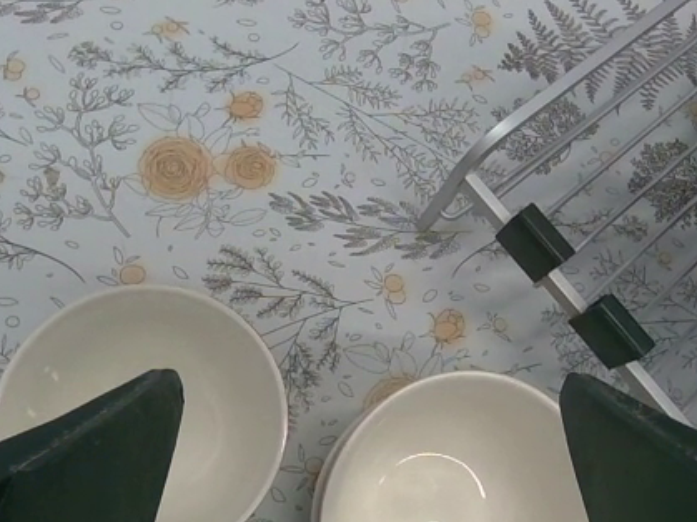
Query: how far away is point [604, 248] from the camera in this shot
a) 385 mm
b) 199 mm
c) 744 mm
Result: a)
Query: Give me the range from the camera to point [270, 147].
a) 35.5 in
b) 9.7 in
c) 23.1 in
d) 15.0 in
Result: d)
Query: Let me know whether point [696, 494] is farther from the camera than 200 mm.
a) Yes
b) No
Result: b)
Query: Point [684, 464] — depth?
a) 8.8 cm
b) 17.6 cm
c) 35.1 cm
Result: a)
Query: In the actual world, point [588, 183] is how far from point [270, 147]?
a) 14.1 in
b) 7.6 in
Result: b)
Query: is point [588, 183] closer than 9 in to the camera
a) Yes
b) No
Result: b)
